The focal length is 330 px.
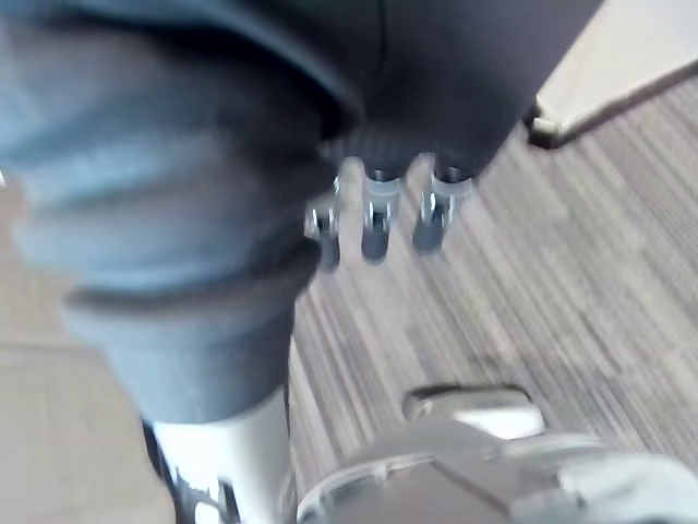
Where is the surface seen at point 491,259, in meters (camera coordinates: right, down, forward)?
(0.257, -0.028, 0.562)

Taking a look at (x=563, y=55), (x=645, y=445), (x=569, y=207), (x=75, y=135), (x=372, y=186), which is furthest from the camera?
(x=569, y=207)

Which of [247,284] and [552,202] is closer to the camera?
[247,284]

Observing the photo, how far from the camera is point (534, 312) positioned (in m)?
0.523

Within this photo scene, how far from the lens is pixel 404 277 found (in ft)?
1.944

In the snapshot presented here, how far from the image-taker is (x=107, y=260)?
52 mm

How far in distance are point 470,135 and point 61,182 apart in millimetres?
81

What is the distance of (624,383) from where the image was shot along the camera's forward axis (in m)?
0.468

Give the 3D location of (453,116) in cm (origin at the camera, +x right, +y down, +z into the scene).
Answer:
(2.4, -3.5, 7.2)

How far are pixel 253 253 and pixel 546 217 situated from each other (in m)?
0.626

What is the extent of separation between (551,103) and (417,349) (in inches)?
17.12

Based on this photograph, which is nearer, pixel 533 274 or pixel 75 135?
pixel 75 135

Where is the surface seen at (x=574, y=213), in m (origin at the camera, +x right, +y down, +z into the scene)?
(0.390, -0.105, 0.549)

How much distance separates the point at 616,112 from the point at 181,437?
795 millimetres

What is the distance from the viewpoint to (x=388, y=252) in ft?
2.011

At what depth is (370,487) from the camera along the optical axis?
0.145 meters

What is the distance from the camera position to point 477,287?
1.821 ft

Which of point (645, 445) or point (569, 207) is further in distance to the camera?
point (569, 207)

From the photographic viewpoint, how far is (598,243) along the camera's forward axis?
527 mm

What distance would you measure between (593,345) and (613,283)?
104 mm

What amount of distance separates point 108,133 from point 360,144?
48 mm

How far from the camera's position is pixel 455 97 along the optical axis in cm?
6.8

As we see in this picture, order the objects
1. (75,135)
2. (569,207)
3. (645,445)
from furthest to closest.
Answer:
1. (569,207)
2. (645,445)
3. (75,135)
